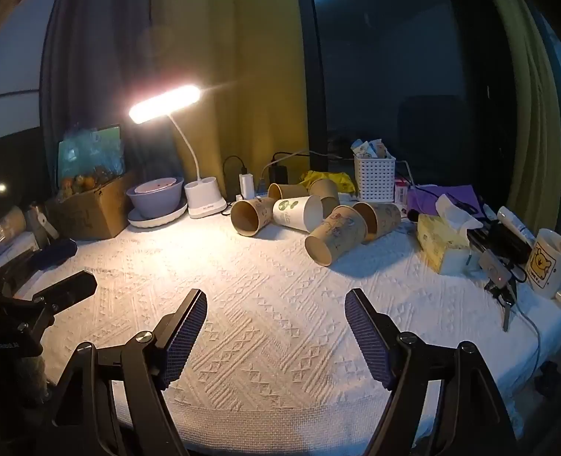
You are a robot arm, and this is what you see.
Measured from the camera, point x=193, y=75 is 17.2 in away.
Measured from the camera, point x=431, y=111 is 24.9 in away.
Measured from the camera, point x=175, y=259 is 15.0 in away.
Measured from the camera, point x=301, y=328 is 9.4 in away.
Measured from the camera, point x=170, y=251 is 16.0 in away.
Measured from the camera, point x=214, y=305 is 11.0 in away.
